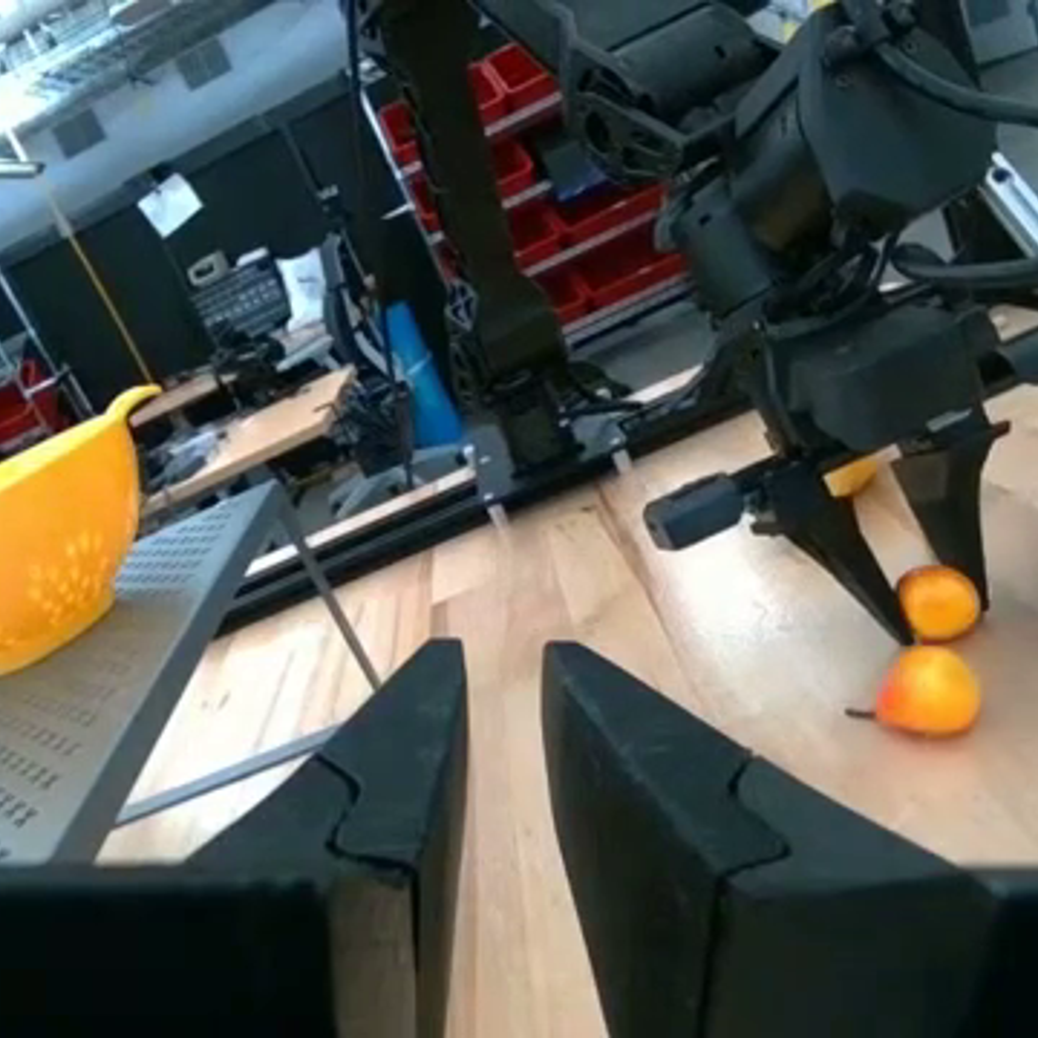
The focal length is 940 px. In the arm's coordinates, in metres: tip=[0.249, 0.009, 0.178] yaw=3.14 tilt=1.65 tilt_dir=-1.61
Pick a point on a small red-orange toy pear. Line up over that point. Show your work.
Small red-orange toy pear: pixel (929, 687)
Where the gripper would land: below the picture
Error right in the picture ≈ 0.119 m
Error up in the picture ≈ 0.207 m
Picture right, in the arm's axes = (cos(yaw), sin(yaw)) = (cos(3.14), sin(3.14)) = (-1.000, 0.002)
Picture up, in the arm's axes = (-sin(yaw), cos(yaw)) = (-0.002, -1.000)
Move = error right * picture right + error up * picture up = 0.119 * (-1.000, 0.002) + 0.207 * (-0.002, -1.000) = (-0.119, -0.207) m
New position = tip + move = (0.249, 0.009) + (-0.119, -0.207) = (0.130, -0.198) m
Distance to move = sqrt((-0.119)^2 + (-0.207)^2) = 0.239 m
Lined up before moving (within 0.02 m)? 0.239 >= 0.02, so no
